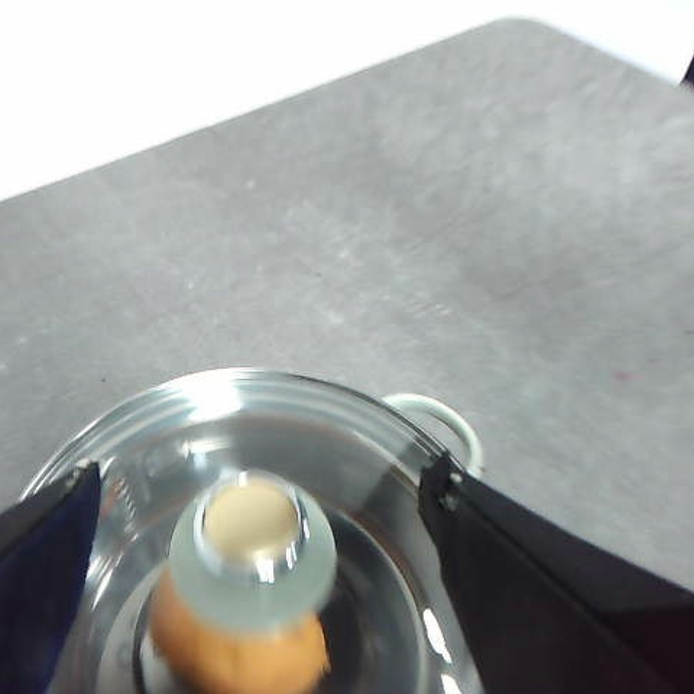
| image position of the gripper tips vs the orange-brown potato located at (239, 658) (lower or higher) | higher |
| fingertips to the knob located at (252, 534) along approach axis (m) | 0.100 |
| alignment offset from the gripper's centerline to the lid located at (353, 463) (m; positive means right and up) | (0.052, -0.122) |
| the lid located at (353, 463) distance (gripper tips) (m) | 0.253 |
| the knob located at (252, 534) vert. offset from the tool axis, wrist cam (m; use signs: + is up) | -0.086 |
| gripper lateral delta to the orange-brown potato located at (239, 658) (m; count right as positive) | -0.011 |
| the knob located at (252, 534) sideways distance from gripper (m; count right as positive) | -0.004 |
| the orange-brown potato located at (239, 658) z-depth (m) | 0.315 |
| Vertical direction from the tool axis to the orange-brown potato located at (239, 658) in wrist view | down |
